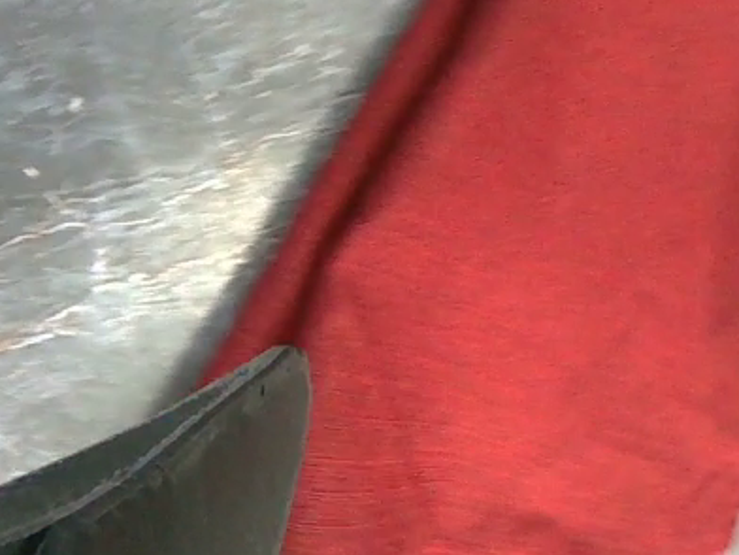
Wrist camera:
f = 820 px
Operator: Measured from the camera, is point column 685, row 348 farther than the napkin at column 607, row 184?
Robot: yes
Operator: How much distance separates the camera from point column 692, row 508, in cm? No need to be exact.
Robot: 33
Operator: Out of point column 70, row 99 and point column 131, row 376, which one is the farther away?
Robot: point column 131, row 376
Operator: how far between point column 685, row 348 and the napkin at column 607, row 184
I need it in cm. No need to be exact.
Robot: 8
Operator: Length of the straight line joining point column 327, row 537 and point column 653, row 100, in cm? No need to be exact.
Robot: 16
